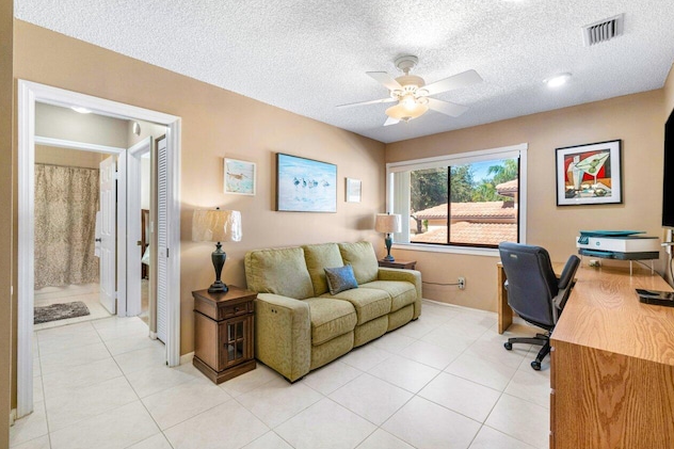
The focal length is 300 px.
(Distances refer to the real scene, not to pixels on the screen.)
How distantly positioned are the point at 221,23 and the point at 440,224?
3668mm

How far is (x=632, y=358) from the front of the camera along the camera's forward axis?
0.87 m

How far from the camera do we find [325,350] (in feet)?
8.21

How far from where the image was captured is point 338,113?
3485 millimetres

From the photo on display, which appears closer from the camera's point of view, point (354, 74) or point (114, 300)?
point (354, 74)

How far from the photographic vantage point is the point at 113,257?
150 inches

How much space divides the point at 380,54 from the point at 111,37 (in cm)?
187

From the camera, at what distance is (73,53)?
6.66ft

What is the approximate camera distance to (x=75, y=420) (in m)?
1.84

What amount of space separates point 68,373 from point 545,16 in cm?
422

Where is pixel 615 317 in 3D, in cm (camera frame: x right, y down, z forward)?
(119, 39, 126)

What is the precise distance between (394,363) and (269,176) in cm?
223

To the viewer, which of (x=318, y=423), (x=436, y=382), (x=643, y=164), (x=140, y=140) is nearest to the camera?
(x=318, y=423)

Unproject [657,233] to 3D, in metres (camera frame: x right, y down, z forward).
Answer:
(2.99, 0.08, 2.77)

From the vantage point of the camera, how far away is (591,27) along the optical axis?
186 centimetres

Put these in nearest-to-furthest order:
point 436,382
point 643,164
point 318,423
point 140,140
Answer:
point 318,423 → point 436,382 → point 643,164 → point 140,140

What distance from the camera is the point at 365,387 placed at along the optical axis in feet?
7.30

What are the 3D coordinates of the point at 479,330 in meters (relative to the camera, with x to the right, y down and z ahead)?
(1.57, 1.17, 3.29)

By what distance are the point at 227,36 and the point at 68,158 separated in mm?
4793

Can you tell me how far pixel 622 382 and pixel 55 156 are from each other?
274 inches

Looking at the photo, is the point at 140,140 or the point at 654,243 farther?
the point at 140,140

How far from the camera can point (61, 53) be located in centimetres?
199
